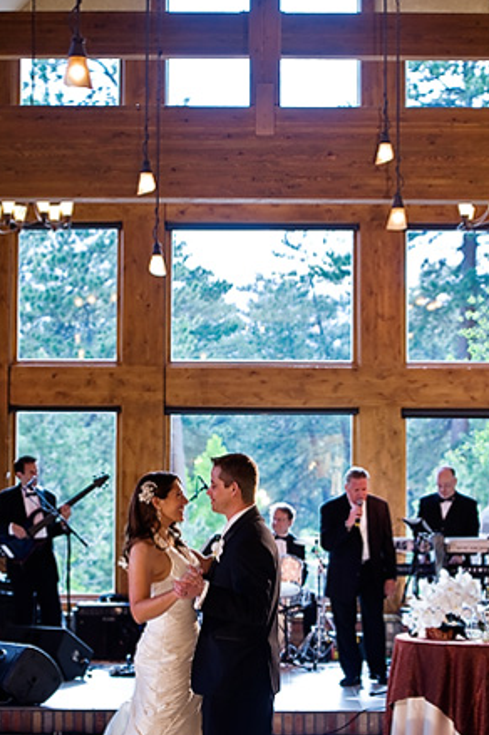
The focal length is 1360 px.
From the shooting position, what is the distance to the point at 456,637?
803cm

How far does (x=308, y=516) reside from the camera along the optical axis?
14169 millimetres

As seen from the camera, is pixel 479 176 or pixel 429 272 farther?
pixel 429 272

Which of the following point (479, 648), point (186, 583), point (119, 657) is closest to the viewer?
point (186, 583)

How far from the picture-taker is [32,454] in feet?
45.9

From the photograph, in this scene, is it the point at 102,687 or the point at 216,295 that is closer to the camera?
the point at 102,687

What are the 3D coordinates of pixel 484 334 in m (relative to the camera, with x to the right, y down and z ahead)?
(2.50, -0.35, 14.17)

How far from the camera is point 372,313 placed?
551 inches

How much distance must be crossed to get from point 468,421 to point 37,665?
6.09 metres

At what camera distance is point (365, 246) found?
14.0 m

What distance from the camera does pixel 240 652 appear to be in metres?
5.45

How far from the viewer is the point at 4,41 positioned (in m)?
11.9

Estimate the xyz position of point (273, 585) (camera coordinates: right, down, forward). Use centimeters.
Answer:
(12, 88, 549)

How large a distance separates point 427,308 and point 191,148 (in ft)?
14.1

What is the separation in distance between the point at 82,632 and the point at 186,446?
2.44 m

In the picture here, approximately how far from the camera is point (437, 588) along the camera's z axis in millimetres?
8041

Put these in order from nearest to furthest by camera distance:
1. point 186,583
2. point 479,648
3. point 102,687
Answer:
point 186,583 → point 479,648 → point 102,687

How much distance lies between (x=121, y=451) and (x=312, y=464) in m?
1.99

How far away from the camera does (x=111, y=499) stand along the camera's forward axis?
14.0 metres

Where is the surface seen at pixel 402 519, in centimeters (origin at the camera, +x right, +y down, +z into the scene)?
(145, 139, 1242)

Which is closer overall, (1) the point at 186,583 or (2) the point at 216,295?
(1) the point at 186,583

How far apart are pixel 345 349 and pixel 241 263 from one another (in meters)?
1.41

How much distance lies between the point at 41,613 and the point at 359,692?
3101 mm
